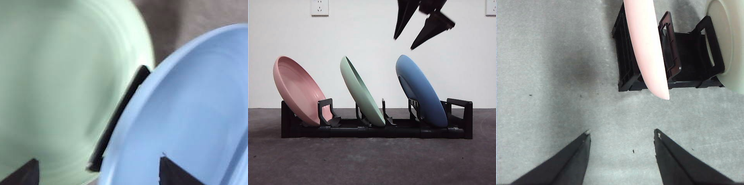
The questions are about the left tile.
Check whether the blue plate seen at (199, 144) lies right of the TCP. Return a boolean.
True
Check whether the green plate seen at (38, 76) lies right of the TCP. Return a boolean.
False
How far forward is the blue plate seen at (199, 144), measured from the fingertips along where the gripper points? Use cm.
~9.5cm
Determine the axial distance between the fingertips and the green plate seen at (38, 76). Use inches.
~5.9in
